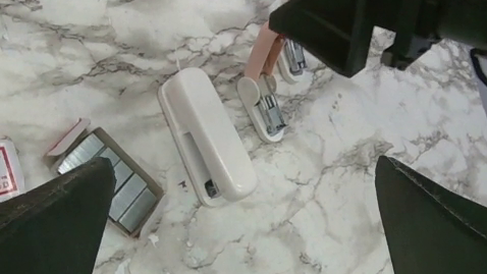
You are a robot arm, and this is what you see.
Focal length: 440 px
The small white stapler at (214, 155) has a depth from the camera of 31.7 cm.
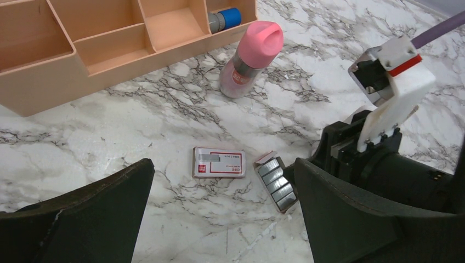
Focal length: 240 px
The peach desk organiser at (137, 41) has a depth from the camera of 29.5 cm.
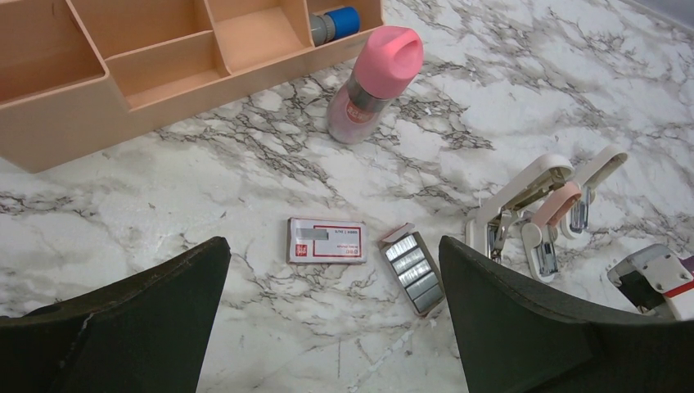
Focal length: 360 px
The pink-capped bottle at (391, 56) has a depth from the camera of 22.9 cm.
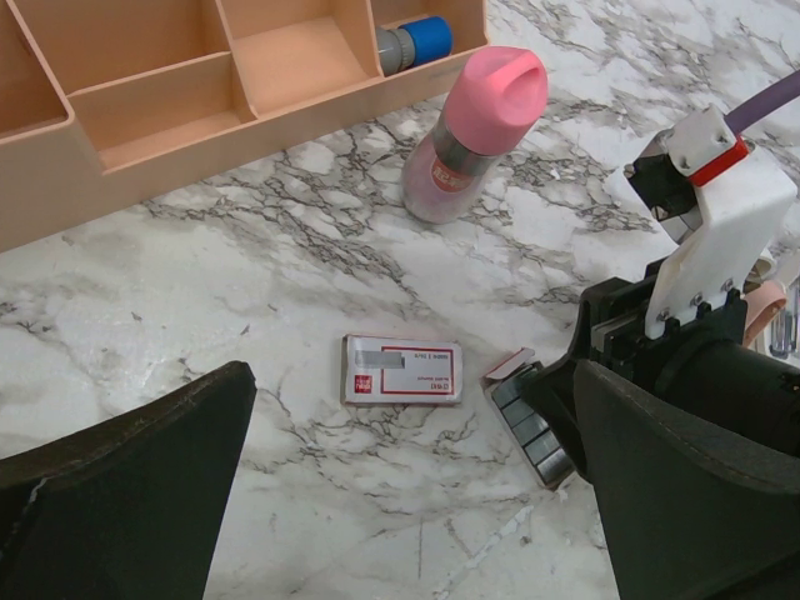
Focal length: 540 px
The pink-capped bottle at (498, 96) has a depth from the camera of 23.4 cm.
